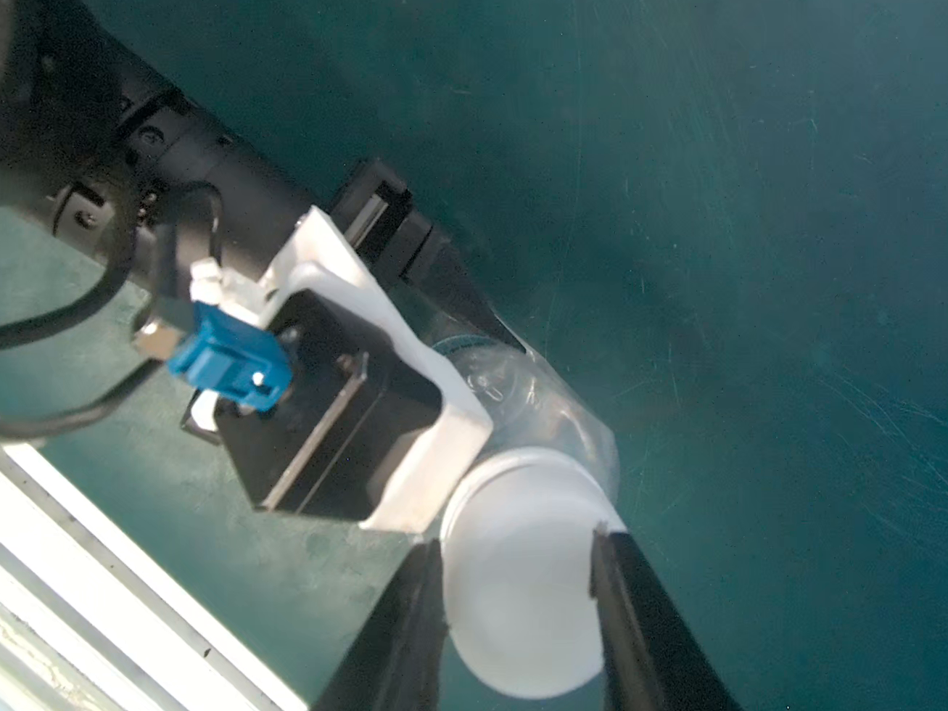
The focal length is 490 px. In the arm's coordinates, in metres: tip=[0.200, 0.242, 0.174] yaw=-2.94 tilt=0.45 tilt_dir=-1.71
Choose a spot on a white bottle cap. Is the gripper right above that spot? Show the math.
White bottle cap: pixel (522, 579)
Spot straight below the gripper: (507, 565)
Error right in the picture ≈ 0.003 m
Error up in the picture ≈ -0.003 m
Picture right, in the arm's axes = (cos(yaw), sin(yaw)) = (cos(-2.94), sin(-2.94)) = (-0.980, -0.200)
Picture up, in the arm's axes = (-sin(yaw), cos(yaw)) = (0.200, -0.980)
Move = error right * picture right + error up * picture up = 0.003 * (-0.980, -0.200) + (-0.003) * (0.200, -0.980) = (-0.004, 0.002) m
Goal = tip + move = (0.200, 0.242) + (-0.004, 0.002) = (0.196, 0.244) m
Distance to move = sqrt((-0.004)^2 + 0.002^2) = 0.004 m
Lined up (within 0.02 m)? 0.004 < 0.02, so yes
